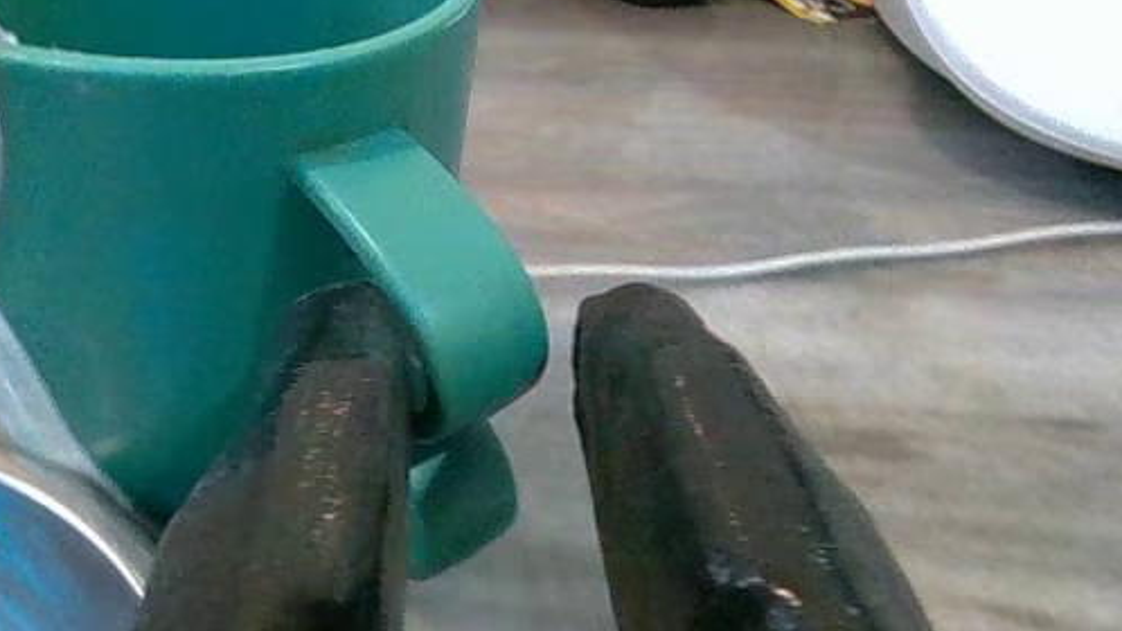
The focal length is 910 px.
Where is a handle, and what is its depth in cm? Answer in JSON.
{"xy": [424, 240], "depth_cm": 10.1}
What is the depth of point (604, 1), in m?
0.480
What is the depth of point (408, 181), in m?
0.107
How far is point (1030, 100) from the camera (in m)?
0.271
